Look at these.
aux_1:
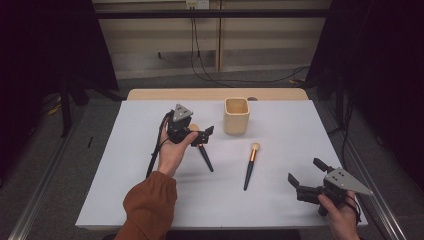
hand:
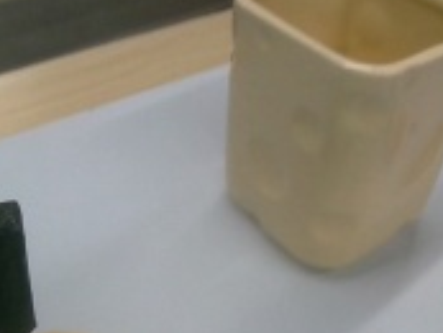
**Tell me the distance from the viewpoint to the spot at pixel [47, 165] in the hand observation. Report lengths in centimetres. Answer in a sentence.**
The camera is separated from the spot at pixel [47, 165] in the hand observation by 29.9 centimetres.

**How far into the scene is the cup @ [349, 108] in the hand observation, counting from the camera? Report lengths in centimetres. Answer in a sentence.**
Looking through the camera, the cup @ [349, 108] in the hand observation is about 19.0 centimetres away.

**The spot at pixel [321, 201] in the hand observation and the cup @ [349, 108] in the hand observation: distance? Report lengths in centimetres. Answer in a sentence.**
As the crow flies, the spot at pixel [321, 201] in the hand observation to the cup @ [349, 108] in the hand observation is 4.6 centimetres.

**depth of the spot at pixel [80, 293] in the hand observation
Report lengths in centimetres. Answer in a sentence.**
The spot at pixel [80, 293] in the hand observation sits 23.8 centimetres from the camera.

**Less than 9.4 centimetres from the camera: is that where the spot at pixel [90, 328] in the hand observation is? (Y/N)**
N

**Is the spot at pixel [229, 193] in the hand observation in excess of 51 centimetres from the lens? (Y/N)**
N

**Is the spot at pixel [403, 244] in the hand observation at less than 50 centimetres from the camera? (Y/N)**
Y

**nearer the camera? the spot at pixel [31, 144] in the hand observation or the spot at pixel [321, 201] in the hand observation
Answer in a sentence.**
Between the spot at pixel [31, 144] in the hand observation and the spot at pixel [321, 201] in the hand observation, the one that comes first in depth is the spot at pixel [321, 201] in the hand observation.

